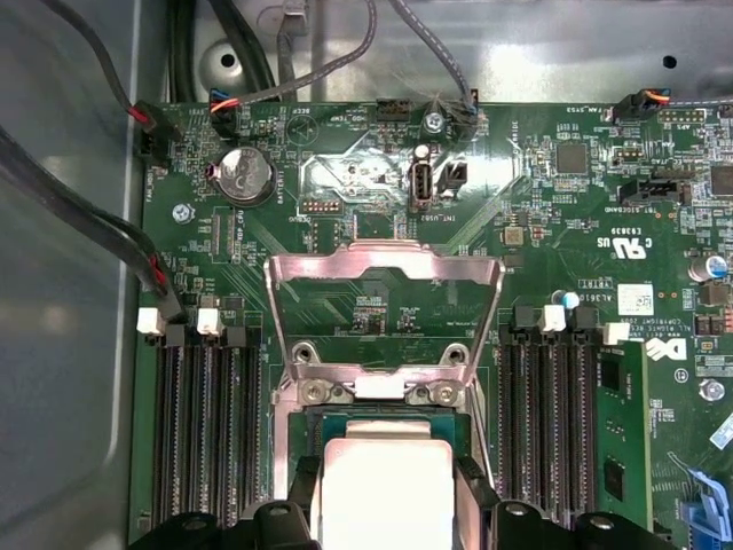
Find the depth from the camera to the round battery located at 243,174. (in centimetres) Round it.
17
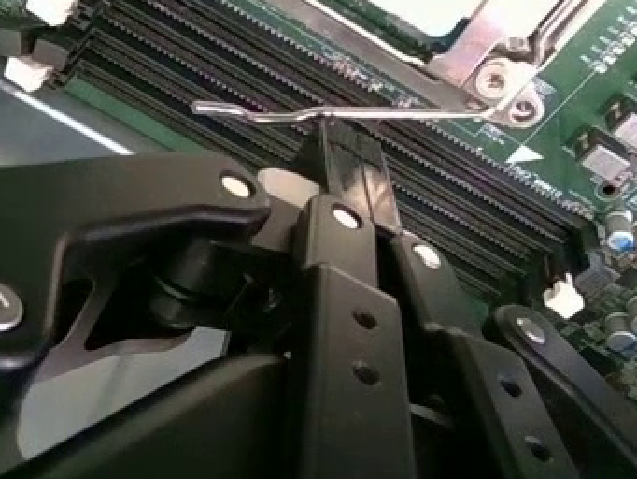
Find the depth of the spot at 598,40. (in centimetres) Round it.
16
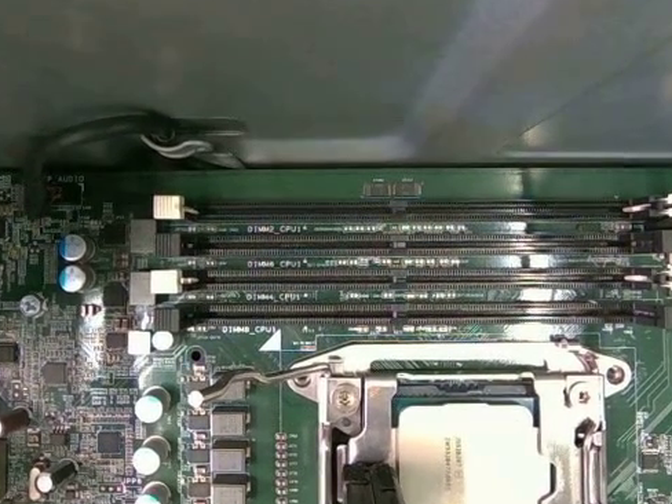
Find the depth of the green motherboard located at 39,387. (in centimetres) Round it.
16
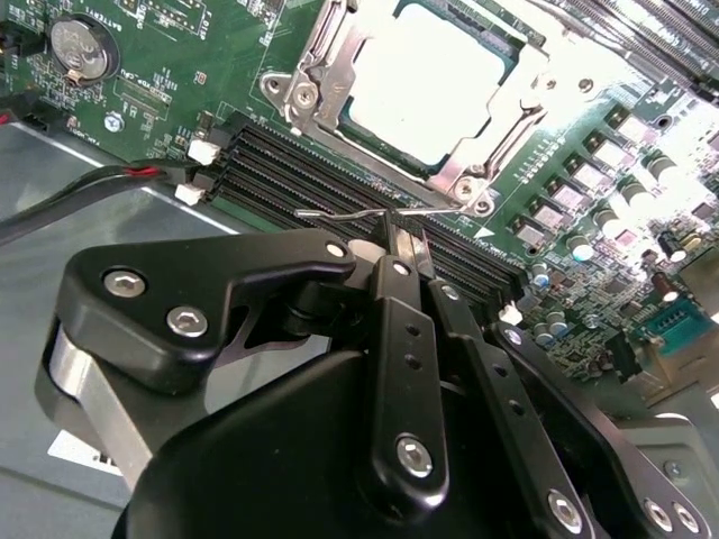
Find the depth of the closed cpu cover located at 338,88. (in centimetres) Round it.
15
